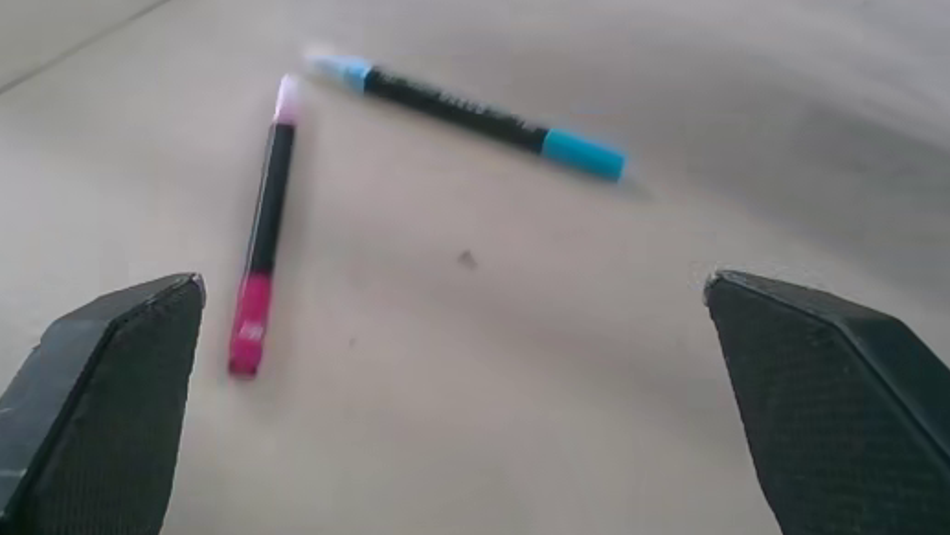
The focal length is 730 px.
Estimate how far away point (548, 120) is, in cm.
27.8
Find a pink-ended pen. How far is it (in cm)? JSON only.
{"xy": [252, 311], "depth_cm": 20.2}
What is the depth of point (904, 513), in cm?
6.3
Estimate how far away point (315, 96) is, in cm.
27.9
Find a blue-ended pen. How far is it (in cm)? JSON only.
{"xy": [563, 146], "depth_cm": 26.1}
